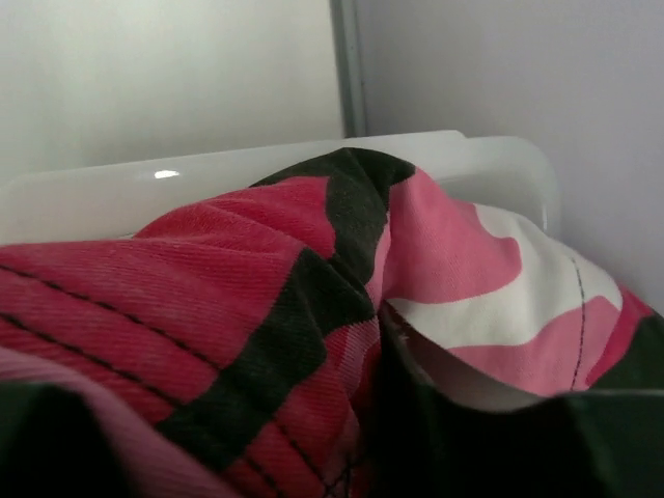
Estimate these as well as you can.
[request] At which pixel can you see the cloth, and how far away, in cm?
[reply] (228, 280), 7.0 cm
